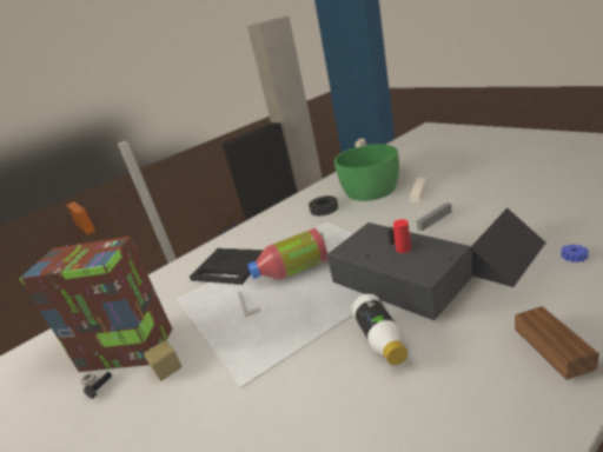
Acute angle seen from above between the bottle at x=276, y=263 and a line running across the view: 22°
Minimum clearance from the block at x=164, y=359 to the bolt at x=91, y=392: 2.3 in
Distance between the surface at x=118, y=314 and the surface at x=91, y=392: 4.7 in
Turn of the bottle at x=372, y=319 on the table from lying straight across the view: 76°
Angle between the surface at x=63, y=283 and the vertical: 0°
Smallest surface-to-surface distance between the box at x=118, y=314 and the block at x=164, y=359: 0.3 in
